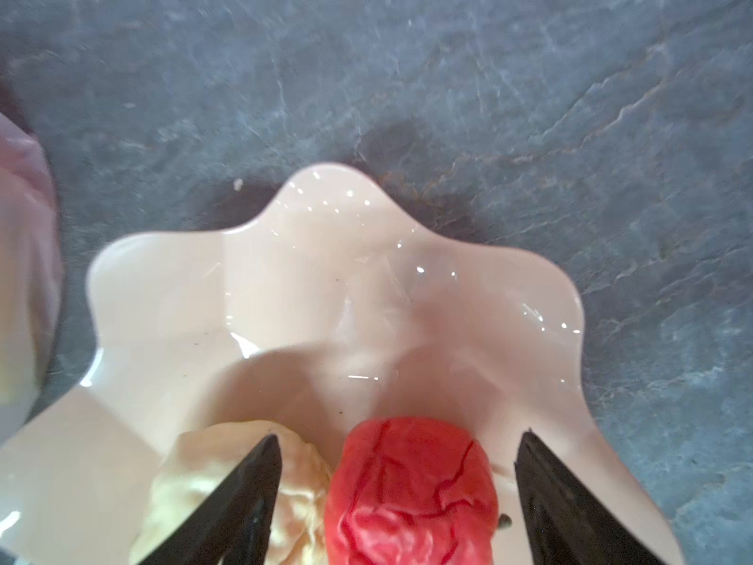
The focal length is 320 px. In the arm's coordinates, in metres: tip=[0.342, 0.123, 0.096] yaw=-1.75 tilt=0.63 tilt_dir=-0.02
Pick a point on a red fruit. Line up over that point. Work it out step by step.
Red fruit: at (413, 488)
Going straight down, the gripper lands at: (402, 416)
Error right in the picture ≈ 0.006 m
Error up in the picture ≈ -0.019 m
Picture right, in the arm's axes = (cos(yaw), sin(yaw)) = (cos(-1.75), sin(-1.75)) = (-0.178, -0.984)
Picture up, in the arm's axes = (-sin(yaw), cos(yaw)) = (0.984, -0.178)
Move = error right * picture right + error up * picture up = 0.006 * (-0.178, -0.984) + (-0.019) * (0.984, -0.178) = (-0.020, -0.003) m
Target = tip + move = (0.342, 0.123) + (-0.020, -0.003) = (0.322, 0.120) m
Distance to move = sqrt((-0.020)^2 + (-0.003)^2) = 0.02022 m
Lined up already (within 0.02 m)? 0.02022 >= 0.02, so no
